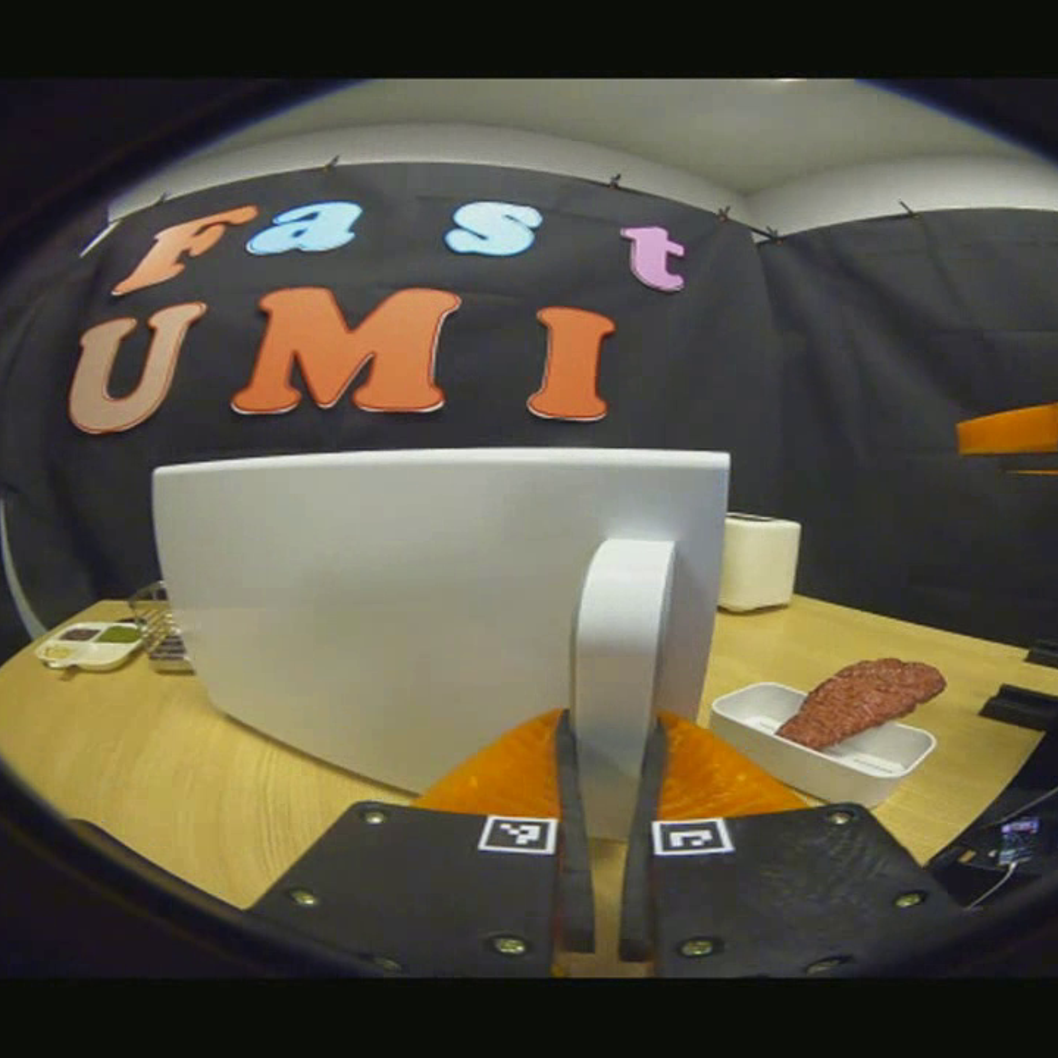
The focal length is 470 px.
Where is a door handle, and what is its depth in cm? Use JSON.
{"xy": [617, 648], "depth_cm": 11.5}
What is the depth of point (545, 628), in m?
0.15
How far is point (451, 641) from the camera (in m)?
0.16
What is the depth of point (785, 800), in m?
0.08
